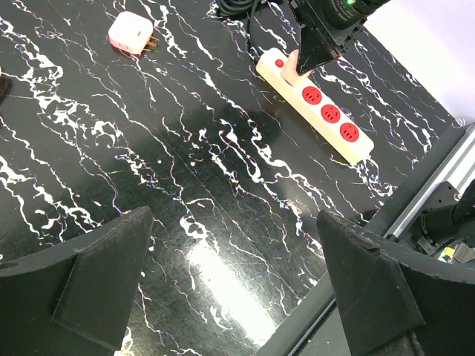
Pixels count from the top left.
Along the image's vertical axis, the white power strip at <302, 94> is displaced from the small cube at <130, 31> in this direction: down.
If the robot picked up the small cube at <130, 31>, it would carry it to the white power strip at <302, 94> by moving it to the right in the frame.
